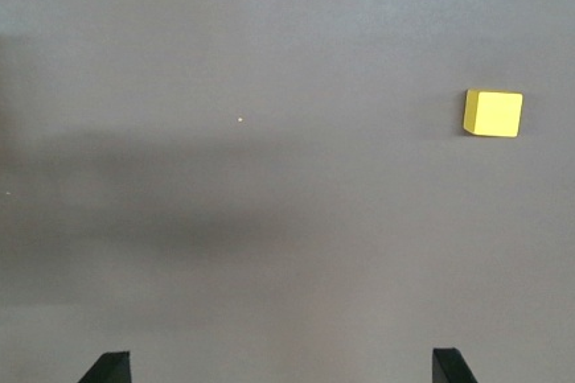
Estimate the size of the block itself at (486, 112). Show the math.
Real span ≈ 6.0 cm
Edges: (466, 111), (520, 115)
Span in the image = sqrt((520 - 466)^2 + (115 - 111)^2) = 54 px
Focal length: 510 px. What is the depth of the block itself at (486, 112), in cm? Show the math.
Depth = focal length * real span / span in the image = 510 * 6.0 / 54 = 56.7 cm
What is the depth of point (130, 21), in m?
0.600
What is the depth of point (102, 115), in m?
0.626
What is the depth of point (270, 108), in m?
0.621
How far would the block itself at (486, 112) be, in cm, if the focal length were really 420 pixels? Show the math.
Depth = focal length * real span / span in the image = 420 * 6.0 / 54 = 46.7 cm
